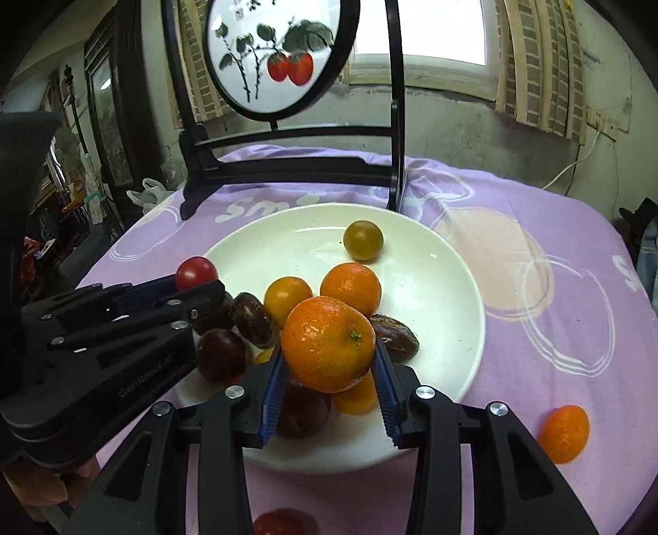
Tell me the width of the mandarin in the real world. A rough figure will do.
40 mm

Depth estimate for the mandarin, please. A rough figure will do.
94 mm

how far away is the purple cloth from the camera in this shot
A rough figure will do.
243 mm

